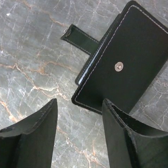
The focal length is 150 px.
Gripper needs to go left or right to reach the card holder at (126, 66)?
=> Right
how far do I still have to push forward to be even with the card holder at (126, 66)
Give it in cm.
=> 2.4 cm
